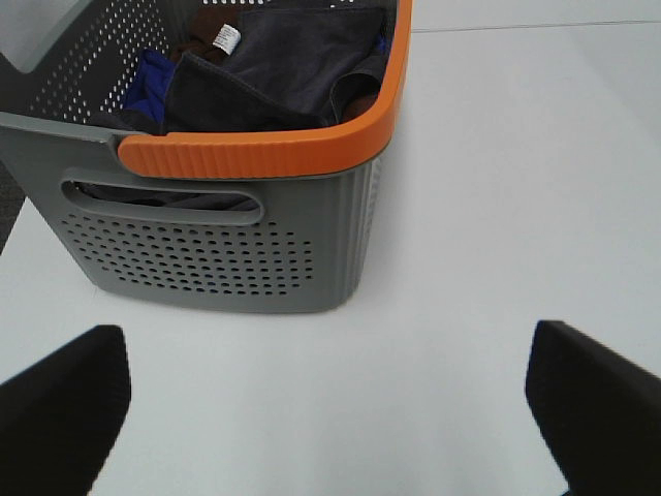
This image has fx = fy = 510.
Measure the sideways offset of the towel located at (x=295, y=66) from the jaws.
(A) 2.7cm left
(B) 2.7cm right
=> A
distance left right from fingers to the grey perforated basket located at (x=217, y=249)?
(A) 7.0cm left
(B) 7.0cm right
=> A
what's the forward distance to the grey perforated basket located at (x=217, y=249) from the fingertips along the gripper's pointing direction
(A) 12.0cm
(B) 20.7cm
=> B
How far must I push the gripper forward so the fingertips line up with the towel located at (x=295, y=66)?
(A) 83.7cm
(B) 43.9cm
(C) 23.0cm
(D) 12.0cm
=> B
